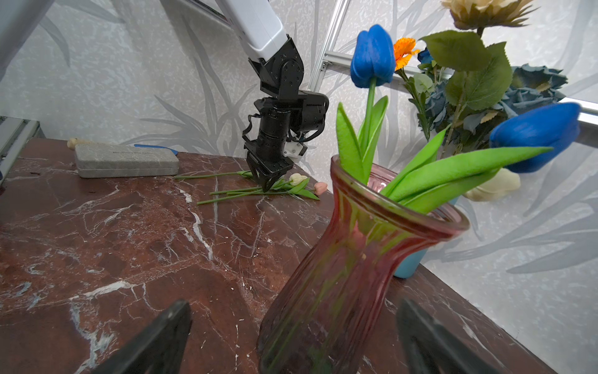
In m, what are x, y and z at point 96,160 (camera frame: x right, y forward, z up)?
(-0.343, 0.370, 0.047)

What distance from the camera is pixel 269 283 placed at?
1.042 ft

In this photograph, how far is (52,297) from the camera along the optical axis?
0.690 ft

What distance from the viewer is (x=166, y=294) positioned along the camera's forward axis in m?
0.252

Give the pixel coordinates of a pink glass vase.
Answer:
[340,275]

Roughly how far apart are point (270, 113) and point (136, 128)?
44.1 cm

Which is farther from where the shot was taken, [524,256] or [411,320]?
[524,256]

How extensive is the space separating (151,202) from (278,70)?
305mm

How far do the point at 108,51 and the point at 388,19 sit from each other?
750 millimetres

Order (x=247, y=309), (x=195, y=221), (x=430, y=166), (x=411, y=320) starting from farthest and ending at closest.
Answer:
(x=195, y=221) → (x=247, y=309) → (x=430, y=166) → (x=411, y=320)

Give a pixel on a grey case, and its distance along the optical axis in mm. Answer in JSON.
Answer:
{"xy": [126, 160], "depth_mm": 401}

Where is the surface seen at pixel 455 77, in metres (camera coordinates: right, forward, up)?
(0.246, 0.314, 0.156)

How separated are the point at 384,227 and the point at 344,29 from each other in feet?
2.732

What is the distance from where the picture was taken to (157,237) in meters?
0.316

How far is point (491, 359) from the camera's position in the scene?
34.5 cm

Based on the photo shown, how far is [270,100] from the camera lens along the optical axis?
372mm

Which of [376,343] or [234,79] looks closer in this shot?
[376,343]

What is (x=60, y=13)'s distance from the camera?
1.375 feet

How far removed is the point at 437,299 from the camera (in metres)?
0.429
